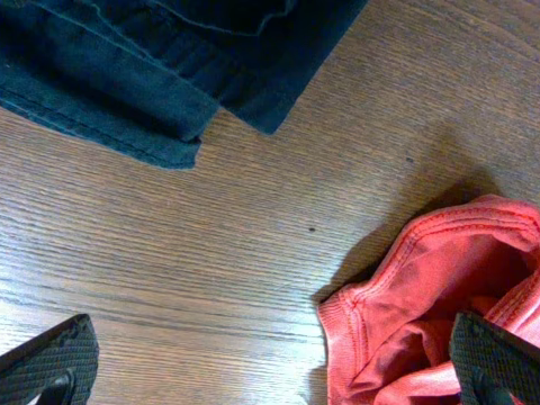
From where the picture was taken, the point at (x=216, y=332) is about 182 mm away.
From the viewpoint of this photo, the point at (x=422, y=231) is 167 mm away.
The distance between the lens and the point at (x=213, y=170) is 150 mm.
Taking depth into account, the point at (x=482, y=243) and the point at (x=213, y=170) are 126 mm apart.
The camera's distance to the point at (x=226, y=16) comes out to 93 mm.
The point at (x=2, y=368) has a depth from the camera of 67 mm.
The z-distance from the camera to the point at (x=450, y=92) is 151 mm.
